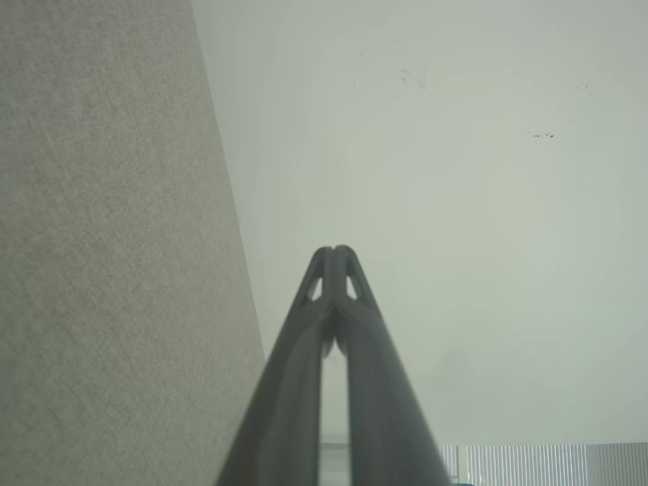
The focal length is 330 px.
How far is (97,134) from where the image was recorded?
187mm

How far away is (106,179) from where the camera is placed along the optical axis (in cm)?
19.5

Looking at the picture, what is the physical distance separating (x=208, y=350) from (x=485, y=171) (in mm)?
551

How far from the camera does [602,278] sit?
29.41 inches

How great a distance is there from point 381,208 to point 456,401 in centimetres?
72.2

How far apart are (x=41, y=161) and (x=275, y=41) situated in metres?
0.432

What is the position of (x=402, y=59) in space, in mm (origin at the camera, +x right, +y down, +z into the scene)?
(122, -287, 496)

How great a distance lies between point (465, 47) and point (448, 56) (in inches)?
1.08

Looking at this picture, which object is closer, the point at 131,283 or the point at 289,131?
the point at 131,283

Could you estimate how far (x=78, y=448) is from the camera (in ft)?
0.589

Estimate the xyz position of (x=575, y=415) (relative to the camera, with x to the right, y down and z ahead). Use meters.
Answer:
(0.738, 0.510, 0.911)

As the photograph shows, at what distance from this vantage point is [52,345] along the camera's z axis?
16.3cm

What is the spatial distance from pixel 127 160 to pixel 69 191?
50mm

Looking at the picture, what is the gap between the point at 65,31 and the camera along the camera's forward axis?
0.532 feet

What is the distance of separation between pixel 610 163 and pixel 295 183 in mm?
606

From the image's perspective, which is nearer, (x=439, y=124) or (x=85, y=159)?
(x=85, y=159)

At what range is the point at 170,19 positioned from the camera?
0.267 meters

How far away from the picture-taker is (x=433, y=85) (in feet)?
1.691

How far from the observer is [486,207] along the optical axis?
2.120ft

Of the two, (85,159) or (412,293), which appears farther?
(412,293)

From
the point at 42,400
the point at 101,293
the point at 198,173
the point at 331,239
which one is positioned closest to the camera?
the point at 42,400

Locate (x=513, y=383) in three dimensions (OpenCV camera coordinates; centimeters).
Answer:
(53.8, 40.0, 90.7)

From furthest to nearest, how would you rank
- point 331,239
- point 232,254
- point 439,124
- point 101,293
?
1. point 331,239
2. point 439,124
3. point 232,254
4. point 101,293
